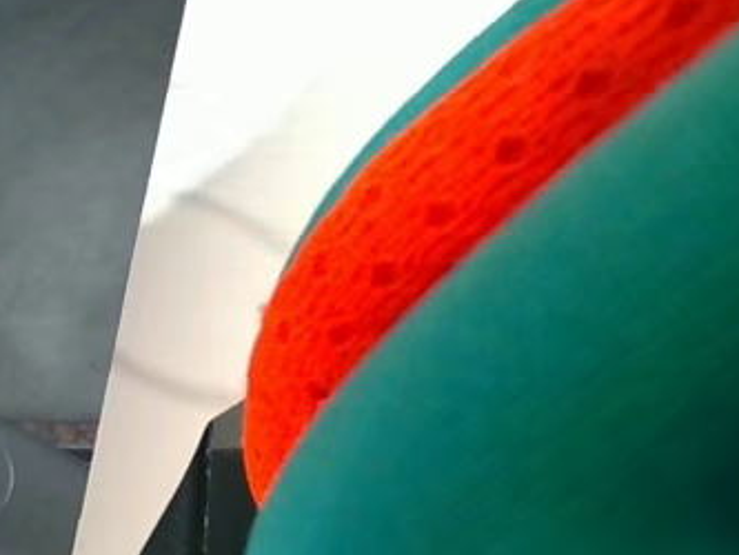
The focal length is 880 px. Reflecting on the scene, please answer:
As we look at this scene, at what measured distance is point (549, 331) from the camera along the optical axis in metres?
0.053

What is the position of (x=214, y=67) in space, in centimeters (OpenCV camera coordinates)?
(-6.4, -8.6, 36.0)

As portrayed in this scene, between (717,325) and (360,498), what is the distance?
0.076ft

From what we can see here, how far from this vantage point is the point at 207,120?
0.338m

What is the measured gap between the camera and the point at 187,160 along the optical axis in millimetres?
324

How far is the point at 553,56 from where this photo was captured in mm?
59

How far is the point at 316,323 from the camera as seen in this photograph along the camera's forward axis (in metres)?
0.061

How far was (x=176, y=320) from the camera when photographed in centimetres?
27.8

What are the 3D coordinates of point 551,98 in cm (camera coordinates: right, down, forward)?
(1.1, -1.1, 5.8)

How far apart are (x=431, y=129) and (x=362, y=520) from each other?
0.085 feet

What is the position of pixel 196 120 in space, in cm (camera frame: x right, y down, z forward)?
(-6.8, -6.1, 33.9)

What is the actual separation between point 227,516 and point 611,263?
0.110ft

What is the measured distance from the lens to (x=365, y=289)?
6.0 centimetres

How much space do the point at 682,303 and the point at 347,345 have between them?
21 mm

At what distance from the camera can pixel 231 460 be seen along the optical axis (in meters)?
0.068

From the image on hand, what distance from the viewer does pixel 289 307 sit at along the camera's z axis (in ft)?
0.202
